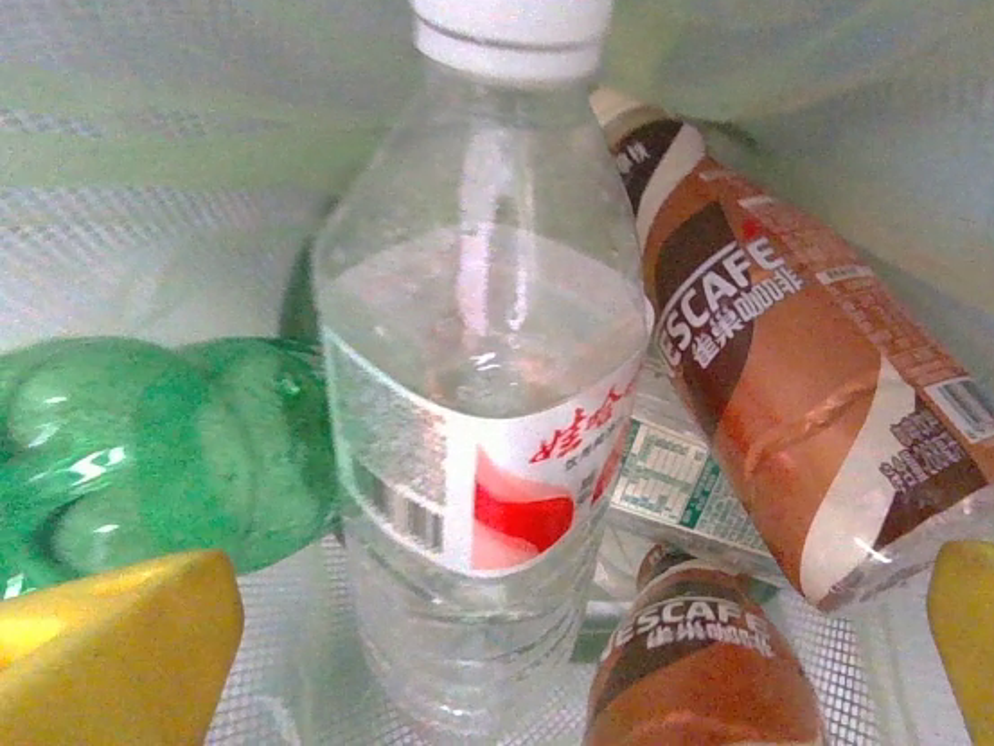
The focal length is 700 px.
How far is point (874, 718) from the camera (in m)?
0.279
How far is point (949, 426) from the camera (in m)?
0.137
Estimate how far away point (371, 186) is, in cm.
13.5
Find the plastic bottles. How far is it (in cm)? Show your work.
Location: (479, 405)
Edge pixels: (322, 342), (646, 310)
Apparent span = √((646 - 322)² + (342 - 310)²) = 326 px
Actual span ≈ 6.5 cm
Distance from the camera = focal length · actual span / apparent span = 700 · 6.5 / 326 = 14.0 cm
